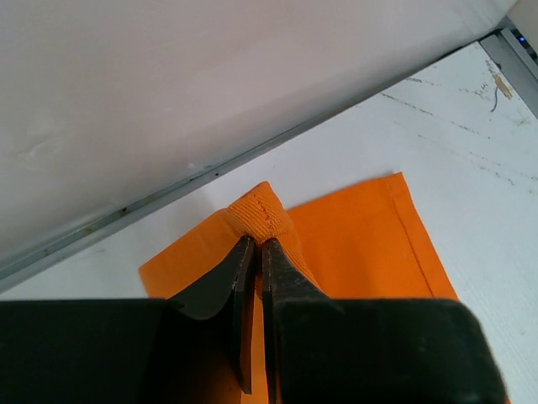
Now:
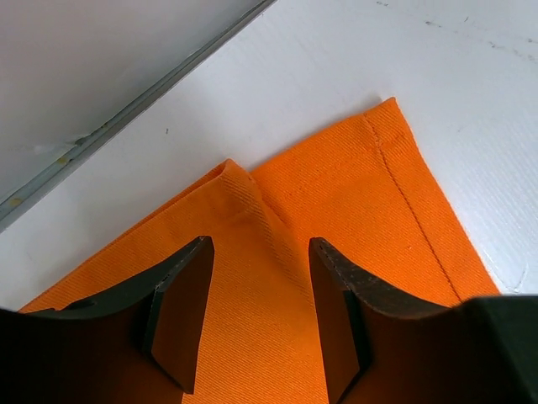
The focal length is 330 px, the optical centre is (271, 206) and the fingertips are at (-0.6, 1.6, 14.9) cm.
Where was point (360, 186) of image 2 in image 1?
[378, 217]
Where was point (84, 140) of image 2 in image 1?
[210, 167]
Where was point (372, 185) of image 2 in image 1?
[385, 217]
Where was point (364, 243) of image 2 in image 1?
[377, 250]
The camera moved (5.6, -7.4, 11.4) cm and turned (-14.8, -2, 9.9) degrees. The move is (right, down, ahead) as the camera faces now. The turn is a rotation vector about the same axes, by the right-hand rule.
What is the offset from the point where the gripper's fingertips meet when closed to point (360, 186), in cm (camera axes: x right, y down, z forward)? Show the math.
Match in image 1: (378, 217)
Lens distortion: small
With the camera's turn undone = (378, 217) rotated by (14.8, 2, -9.9) degrees = (387, 110)
Disparity in y = 110 - 186 = -76 px
Pixels from centre = 110 - 206 = -96 px
Depth = (focal length * move down - pixels from centre * move ahead) / disparity = (330 * (-7.4) - (-96) * 11.4) / (-76) = (-2442 - (-1094.4)) / (-76) = -1347.6 / (-76) = 17.7 cm
Right of the camera = (x - centre x) * depth / focal length = (360 - 271) * 17.7 / 330 = 4.8 cm
Down from the camera = (y - centre y) * depth / focal length = (186 - 206) * 17.7 / 330 = -1.1 cm
Offset = (right, down, depth) - fingertips = (4.8, -1.1, 17.7) - (-0.6, 1.6, 14.9) = (5.4, -2.7, 2.8) cm
If I closed now, would that point be between the fingertips? no
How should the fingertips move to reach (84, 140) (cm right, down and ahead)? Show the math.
Match in image 1: (210, 167)
Lens distortion: small
With the camera's turn undone = (210, 167) rotated by (14.8, 2, -9.9) degrees = (205, 88)
Disparity in x = 205 - 84 = 121 px
Pixels from centre = 205 - 271 = -66 px
Depth = (focal length * move right - pixels from centre * move ahead) / disparity = (330 * 5.6 - (-66) * 11.4) / 121 = (1848 - (-752.4)) / 121 = 2600.4 / 121 = 21.5 cm
Right of the camera = (x - centre x) * depth / focal length = (84 - 271) * 21.5 / 330 = -12.2 cm
Down from the camera = (y - centre y) * depth / focal length = (140 - 206) * 21.5 / 330 = -4.3 cm
Offset = (right, down, depth) - fingertips = (-12.2, -4.3, 21.5) - (-0.6, 1.6, 14.9) = (-11.6, -5.9, 6.6) cm
If I closed now, would that point be between the fingertips? no
